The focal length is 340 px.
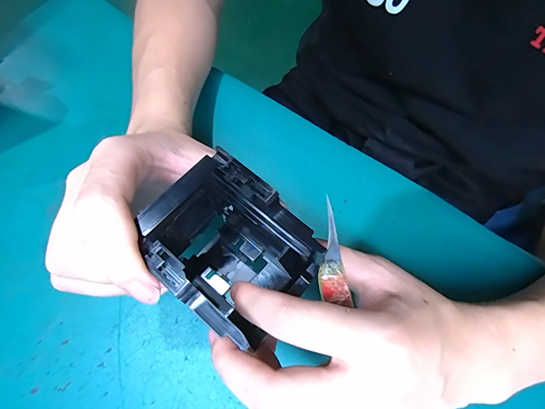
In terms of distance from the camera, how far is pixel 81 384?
0.25 metres

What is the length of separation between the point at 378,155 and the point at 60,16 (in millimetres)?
390

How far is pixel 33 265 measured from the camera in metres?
0.28

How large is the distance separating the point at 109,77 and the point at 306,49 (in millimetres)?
255

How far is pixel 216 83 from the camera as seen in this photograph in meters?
0.35

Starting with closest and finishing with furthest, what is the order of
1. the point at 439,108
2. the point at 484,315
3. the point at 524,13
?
1. the point at 484,315
2. the point at 524,13
3. the point at 439,108

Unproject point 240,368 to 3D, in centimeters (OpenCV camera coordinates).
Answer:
(-1.4, 7.4, 15.4)

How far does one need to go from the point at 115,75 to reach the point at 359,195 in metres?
0.28

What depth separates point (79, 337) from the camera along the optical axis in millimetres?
264

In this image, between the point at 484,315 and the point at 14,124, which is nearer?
the point at 484,315

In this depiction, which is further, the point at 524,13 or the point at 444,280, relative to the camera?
the point at 444,280

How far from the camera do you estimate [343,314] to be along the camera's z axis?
0.15m

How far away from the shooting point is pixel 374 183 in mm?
317

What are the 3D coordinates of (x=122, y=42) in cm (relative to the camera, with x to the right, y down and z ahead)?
(-16.3, -17.6, 37.0)

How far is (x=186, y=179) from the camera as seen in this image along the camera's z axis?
0.499 ft

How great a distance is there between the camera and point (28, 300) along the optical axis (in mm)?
274

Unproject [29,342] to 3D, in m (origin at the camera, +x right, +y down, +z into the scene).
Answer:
(-0.188, 0.106, 0.262)

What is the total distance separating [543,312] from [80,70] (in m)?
0.44

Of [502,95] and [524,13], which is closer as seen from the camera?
[524,13]

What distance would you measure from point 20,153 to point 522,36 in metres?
0.42

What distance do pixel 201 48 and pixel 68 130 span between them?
15.1cm

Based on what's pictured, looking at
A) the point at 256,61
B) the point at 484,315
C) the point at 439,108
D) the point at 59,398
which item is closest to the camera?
the point at 484,315

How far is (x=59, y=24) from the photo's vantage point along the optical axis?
1.242 feet
